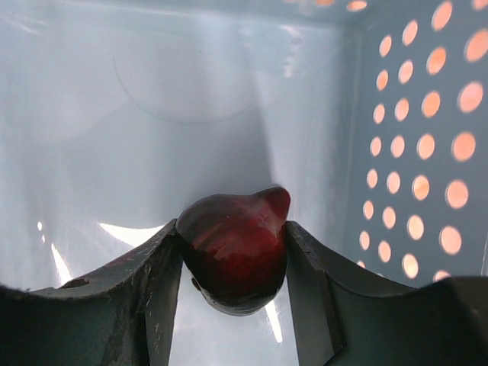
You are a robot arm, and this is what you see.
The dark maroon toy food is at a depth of four inches.
